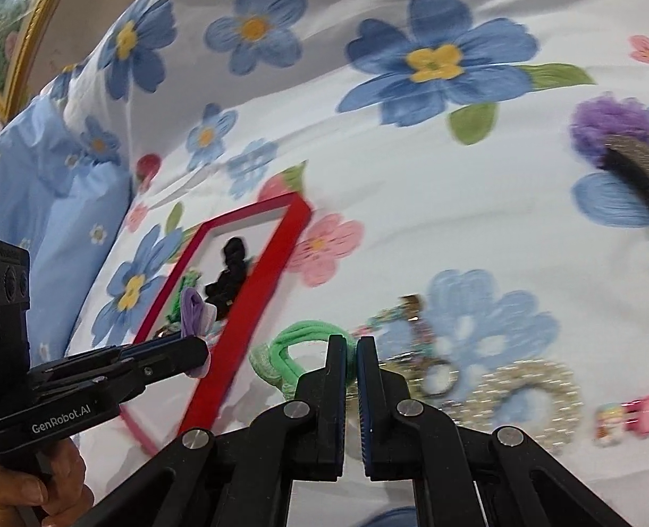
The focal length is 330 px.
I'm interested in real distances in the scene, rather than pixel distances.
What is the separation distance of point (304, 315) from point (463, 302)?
12.4 cm

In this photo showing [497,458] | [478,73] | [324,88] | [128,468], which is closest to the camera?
[497,458]

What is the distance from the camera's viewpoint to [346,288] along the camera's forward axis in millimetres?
250

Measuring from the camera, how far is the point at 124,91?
0.543 metres

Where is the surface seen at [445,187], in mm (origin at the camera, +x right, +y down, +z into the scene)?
(97, -61, 248)

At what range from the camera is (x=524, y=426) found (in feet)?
0.408

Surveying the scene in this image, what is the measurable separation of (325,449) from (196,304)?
0.149 metres

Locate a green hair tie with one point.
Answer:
[283, 346]

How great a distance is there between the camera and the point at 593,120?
173 millimetres

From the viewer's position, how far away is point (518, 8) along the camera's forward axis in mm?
286

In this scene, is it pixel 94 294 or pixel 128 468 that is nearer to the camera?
pixel 128 468

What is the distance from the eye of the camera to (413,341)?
0.192 metres

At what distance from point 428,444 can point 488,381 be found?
0.349ft

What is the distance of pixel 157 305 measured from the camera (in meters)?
0.403

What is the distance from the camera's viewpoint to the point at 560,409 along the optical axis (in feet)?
0.379

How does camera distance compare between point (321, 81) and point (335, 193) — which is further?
point (321, 81)

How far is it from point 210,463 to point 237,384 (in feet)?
0.645

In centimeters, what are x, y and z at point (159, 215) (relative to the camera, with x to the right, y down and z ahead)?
(-33.7, -9.5, 60.4)
